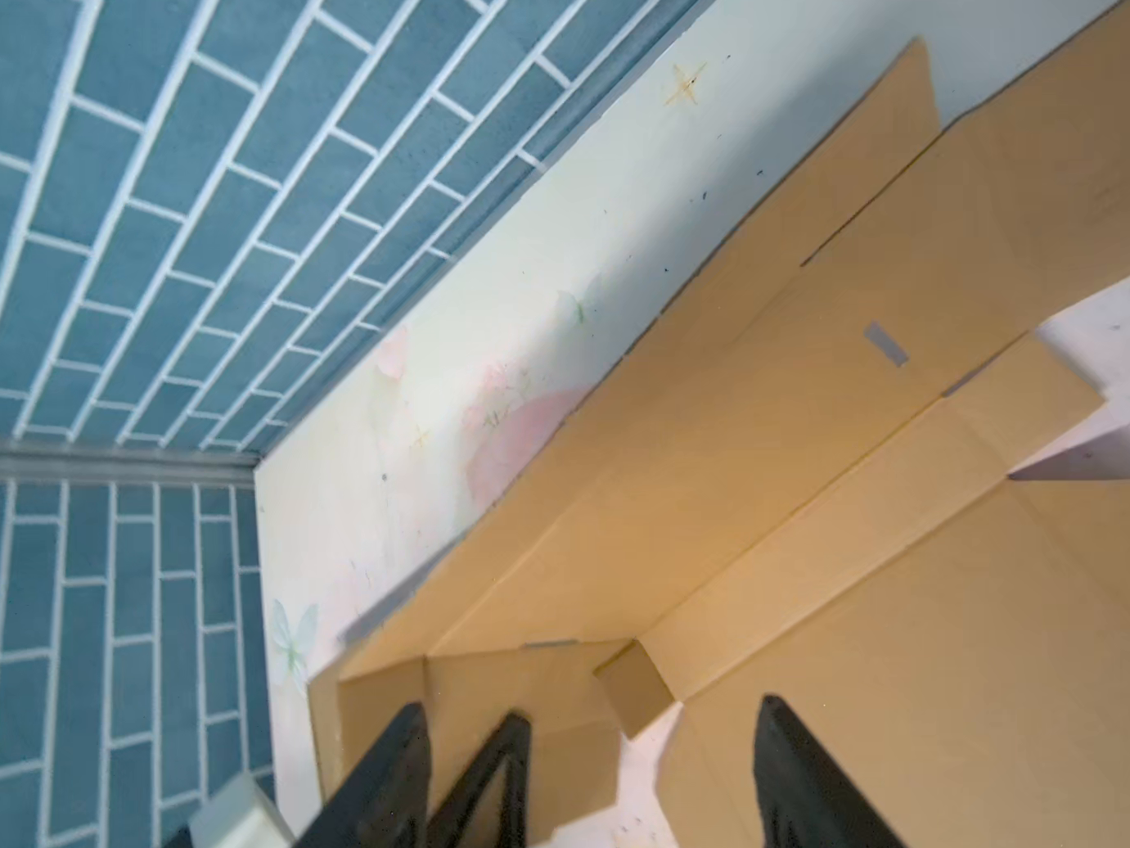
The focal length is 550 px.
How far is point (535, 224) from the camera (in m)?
0.431
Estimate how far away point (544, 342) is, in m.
0.409
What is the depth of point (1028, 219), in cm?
16.1
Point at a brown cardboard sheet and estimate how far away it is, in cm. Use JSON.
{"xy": [889, 127], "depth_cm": 12.0}
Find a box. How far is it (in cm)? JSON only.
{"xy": [1058, 683], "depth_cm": 21.3}
